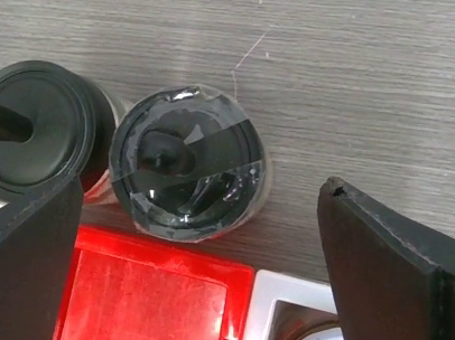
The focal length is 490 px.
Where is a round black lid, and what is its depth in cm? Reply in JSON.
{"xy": [176, 164], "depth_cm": 15.6}
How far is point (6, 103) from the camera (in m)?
0.204
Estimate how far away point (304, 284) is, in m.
0.204
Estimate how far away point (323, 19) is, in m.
0.299
